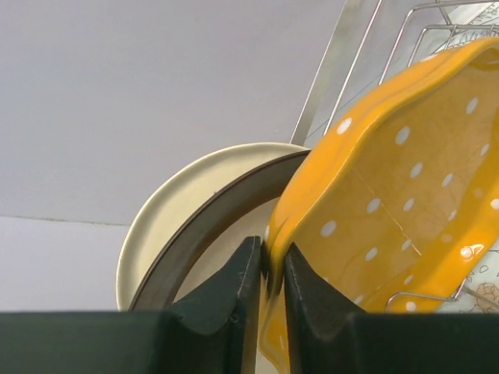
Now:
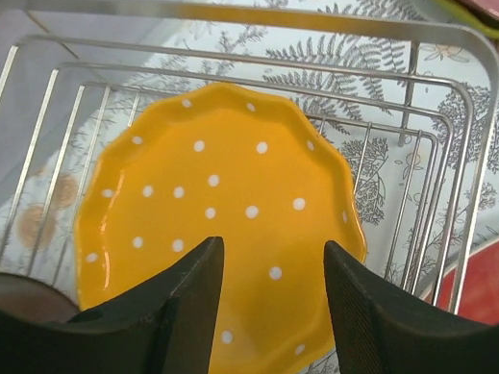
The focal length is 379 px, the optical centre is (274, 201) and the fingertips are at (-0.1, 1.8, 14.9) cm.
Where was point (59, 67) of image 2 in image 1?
[415, 8]
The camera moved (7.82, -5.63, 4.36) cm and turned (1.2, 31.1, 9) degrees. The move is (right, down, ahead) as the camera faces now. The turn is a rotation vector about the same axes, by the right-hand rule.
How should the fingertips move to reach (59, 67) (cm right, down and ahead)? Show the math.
Match in image 1: (415, 8)
Lens distortion: small
With the camera's turn undone = (415, 8) rotated by (-1.2, -31.1, -9) degrees = (173, 20)
Shift in x = 173 - 59 = 114 px
Pixels from centre = 173 - 274 = -101 px
Depth = (focal length * move right - pixels from centre * move ahead) / shift = (379 * 7.82 - (-101) * 4.36) / 114 = (2963.78 - (-440.36)) / 114 = 3404.14 / 114 = 29.9 cm
Right of the camera ~ -17.3 cm
Down from the camera ~ -10.7 cm
From the fingertips = (right, down, depth) - fingertips = (-17.3, -10.7, 29.9) - (-0.1, 1.8, 14.9) = (-17.2, -12.5, 15.0) cm
If I closed now, would that point be between the fingertips? no
